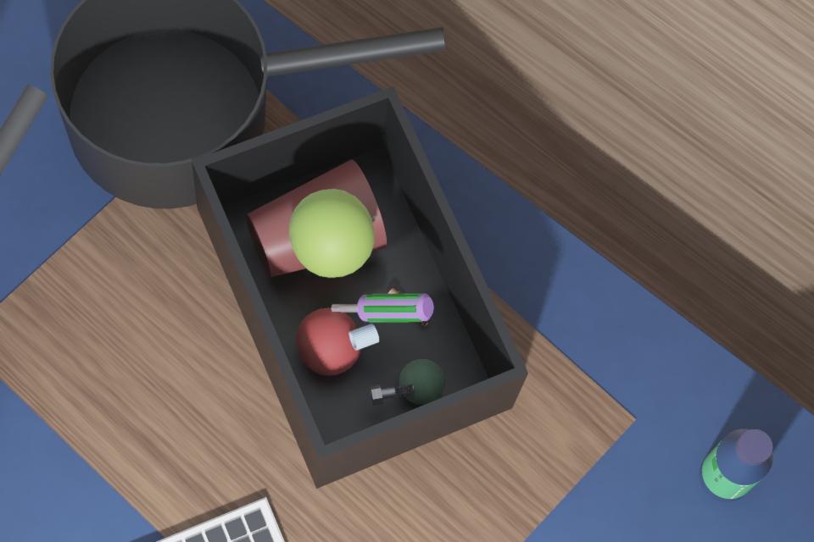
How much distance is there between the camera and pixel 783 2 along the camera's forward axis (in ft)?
4.962

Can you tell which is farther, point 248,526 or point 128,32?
point 128,32

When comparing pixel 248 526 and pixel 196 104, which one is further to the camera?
pixel 196 104

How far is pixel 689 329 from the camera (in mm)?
1784

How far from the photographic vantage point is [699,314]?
2117 mm

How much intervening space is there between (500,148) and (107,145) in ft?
1.688

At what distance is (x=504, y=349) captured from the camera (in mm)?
1645

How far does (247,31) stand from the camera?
1763mm

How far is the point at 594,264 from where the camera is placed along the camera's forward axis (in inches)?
70.85

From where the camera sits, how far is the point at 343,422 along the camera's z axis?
1.726 meters

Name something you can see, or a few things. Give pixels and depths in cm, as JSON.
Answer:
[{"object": "bolt", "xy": [388, 393], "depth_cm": 169.1}, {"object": "bottle", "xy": [736, 464], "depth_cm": 164.1}]

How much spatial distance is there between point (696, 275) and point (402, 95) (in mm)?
419

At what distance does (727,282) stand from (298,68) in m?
0.565

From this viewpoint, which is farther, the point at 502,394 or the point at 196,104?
the point at 196,104

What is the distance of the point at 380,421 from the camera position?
172.9 centimetres

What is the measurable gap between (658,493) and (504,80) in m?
0.498

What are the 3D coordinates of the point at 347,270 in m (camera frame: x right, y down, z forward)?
(-0.053, 0.000, 1.650)

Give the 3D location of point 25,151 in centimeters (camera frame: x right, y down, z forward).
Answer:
(-37.1, -11.7, 180.0)
